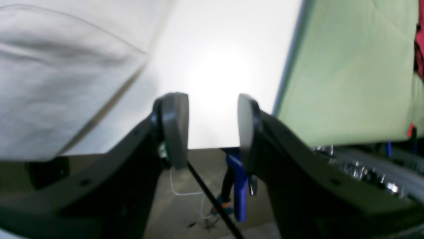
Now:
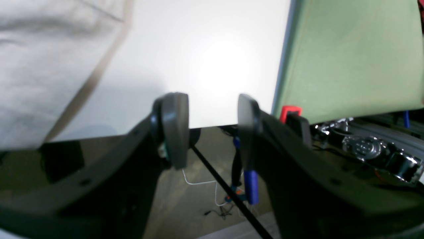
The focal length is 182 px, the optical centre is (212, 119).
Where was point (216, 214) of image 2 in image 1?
[200, 226]
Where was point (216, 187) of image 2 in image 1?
[202, 199]
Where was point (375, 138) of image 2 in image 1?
[357, 163]
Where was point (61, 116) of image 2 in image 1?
[78, 132]
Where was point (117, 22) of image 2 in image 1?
[143, 54]
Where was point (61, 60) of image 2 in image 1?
[87, 83]
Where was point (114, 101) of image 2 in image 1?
[128, 121]
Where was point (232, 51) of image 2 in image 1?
[238, 83]
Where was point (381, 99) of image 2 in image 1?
[366, 130]
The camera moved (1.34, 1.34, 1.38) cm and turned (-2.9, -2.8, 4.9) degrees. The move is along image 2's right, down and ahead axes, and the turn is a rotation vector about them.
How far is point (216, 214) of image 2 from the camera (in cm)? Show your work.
Match in image 1: (200, 226)
Lens distortion: small
Corrected for the turn = (200, 226) rotated by (2.9, 2.8, -4.9) degrees = (218, 214)
Shift in x = 218 − 216 = 2 px, too small to triangulate
Estimated depth ≈ 122.9 cm
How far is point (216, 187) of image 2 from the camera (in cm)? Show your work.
Match in image 1: (202, 199)
Lens distortion: small
Corrected for the turn = (202, 199) rotated by (2.9, 2.8, -4.9) degrees = (217, 188)
Shift in x = 217 − 216 = 1 px, too small to triangulate
Estimated depth ≈ 115.9 cm
